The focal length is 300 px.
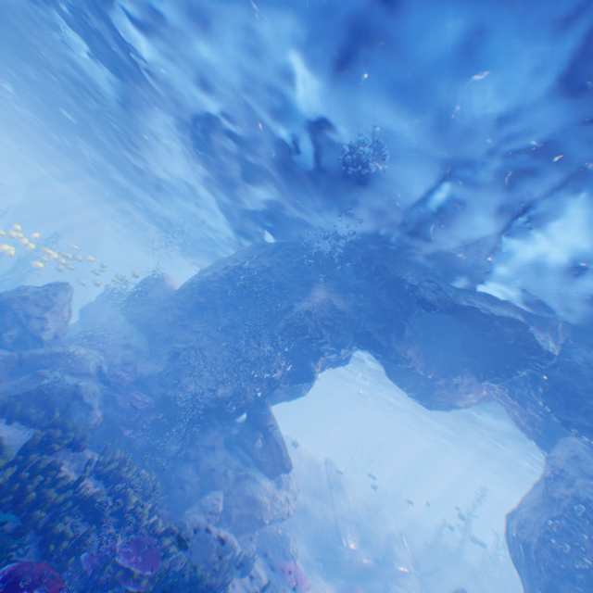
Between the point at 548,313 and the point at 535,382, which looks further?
the point at 535,382

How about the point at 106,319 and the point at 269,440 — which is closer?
the point at 269,440

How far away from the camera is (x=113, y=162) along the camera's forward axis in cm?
1961

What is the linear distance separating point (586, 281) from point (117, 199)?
3217cm

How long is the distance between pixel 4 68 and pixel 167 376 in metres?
19.3

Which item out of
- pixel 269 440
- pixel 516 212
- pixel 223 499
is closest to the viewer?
pixel 516 212

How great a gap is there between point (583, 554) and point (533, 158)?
37.9 ft

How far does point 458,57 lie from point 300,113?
162 inches

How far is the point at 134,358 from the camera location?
15.4 meters

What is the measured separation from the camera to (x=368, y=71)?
6402 mm

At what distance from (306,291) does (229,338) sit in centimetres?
462

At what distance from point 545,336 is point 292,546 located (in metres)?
13.7

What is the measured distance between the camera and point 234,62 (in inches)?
316

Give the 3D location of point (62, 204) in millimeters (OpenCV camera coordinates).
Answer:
(-30231, -11913, 38312)

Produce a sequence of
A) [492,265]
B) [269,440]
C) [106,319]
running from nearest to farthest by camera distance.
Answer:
1. [492,265]
2. [269,440]
3. [106,319]

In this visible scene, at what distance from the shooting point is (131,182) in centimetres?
2117

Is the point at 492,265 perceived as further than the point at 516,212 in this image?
Yes

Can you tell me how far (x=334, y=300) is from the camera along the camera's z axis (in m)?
13.2

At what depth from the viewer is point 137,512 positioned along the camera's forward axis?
26.0ft

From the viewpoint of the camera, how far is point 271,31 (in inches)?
267

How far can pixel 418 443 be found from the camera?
63.6m

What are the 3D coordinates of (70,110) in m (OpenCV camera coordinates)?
(-12.44, -10.24, 16.34)

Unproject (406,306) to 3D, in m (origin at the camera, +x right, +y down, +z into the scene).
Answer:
(4.33, 0.38, 11.70)
